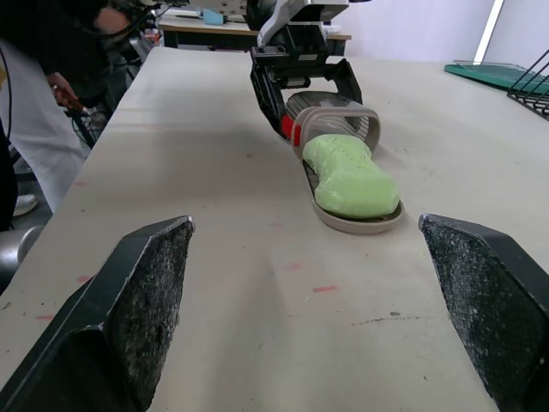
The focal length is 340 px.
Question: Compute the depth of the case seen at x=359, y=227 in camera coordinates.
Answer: 0.188 meters

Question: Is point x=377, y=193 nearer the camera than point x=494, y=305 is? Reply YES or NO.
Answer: NO

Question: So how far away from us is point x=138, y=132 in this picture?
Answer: 0.300 meters

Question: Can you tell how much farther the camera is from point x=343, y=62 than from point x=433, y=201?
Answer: 0.088 meters

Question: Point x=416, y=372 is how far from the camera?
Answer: 0.118 meters

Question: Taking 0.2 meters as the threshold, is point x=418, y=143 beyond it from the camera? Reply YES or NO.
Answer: YES

